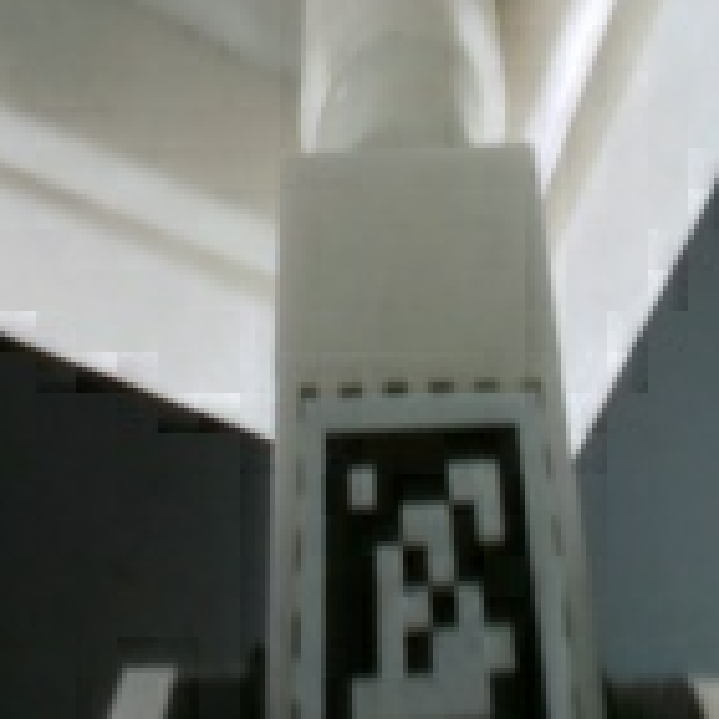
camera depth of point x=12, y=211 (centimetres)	13.7
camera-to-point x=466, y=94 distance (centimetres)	9.8
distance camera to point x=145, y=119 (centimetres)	14.1
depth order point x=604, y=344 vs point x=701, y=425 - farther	point x=701, y=425
